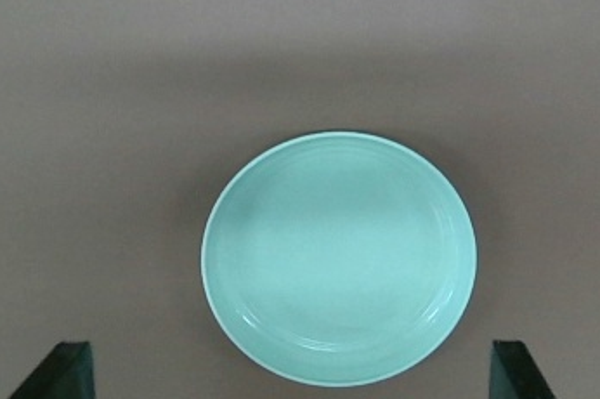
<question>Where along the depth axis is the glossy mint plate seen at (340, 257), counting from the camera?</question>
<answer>Roughly 0.505 meters from the viewpoint.</answer>
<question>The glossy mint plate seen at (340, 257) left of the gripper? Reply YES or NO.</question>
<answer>NO</answer>
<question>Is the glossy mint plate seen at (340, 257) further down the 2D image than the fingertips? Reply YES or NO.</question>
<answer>NO.</answer>
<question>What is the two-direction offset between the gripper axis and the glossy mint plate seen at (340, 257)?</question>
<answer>It's 0.013 meters to the right and 0.085 meters down in the gripper's frame.</answer>
